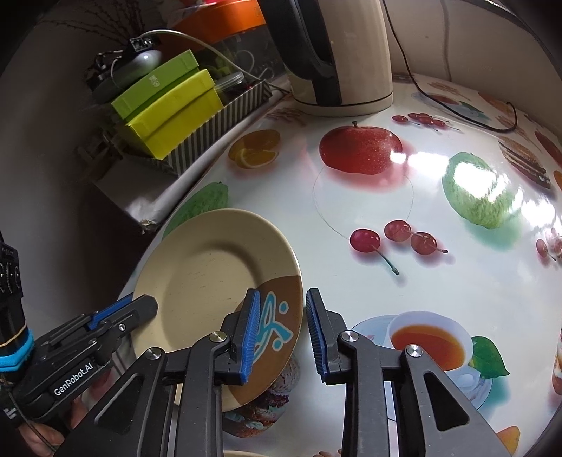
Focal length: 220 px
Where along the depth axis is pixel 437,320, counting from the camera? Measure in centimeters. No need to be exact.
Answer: 10
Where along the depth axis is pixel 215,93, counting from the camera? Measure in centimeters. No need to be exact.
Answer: 28
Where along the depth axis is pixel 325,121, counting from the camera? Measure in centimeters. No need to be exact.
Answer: 23
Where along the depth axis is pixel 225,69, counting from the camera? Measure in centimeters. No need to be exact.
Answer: 31
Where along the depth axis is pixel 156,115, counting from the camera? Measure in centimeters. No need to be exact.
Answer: 23
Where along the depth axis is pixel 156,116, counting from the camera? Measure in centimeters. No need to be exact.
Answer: 23
